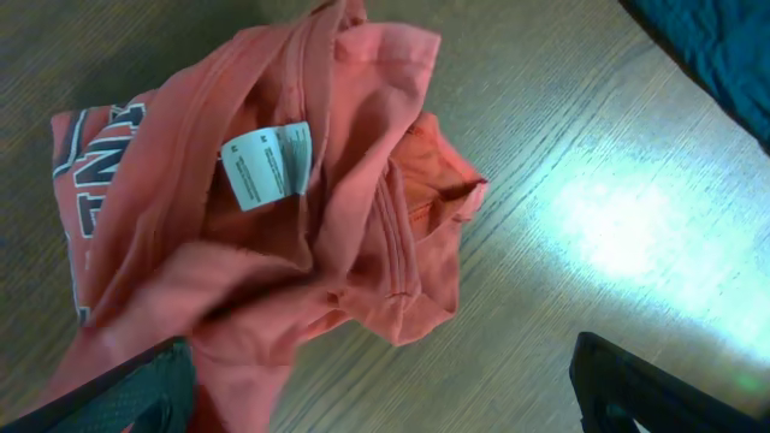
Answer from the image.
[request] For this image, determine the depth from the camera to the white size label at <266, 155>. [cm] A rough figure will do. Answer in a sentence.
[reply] The estimated depth of the white size label at <266, 155> from the camera is 17 cm.
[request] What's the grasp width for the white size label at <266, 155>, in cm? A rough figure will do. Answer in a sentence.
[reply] The real width of the white size label at <266, 155> is roughly 4 cm.
